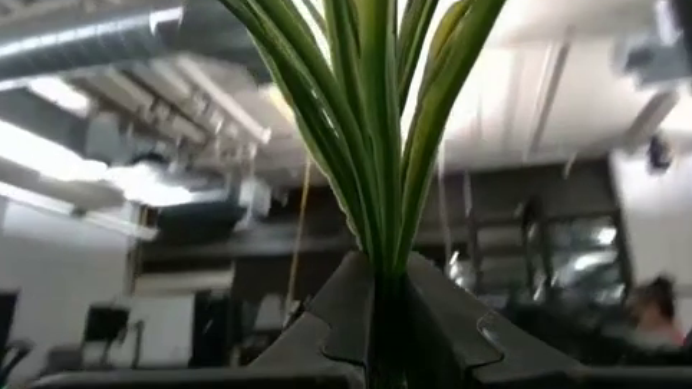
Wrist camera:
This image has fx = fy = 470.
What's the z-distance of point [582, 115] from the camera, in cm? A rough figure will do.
Approximately 410 cm.

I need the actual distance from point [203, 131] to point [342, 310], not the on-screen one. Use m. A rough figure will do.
roughly 4.36 m

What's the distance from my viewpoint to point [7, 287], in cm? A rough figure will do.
Roughly 384 cm from the viewpoint.

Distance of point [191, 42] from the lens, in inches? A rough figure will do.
Somewhere near 94 in.

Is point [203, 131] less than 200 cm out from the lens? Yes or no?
no

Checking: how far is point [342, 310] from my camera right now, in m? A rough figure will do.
It's roughly 0.08 m from the lens.

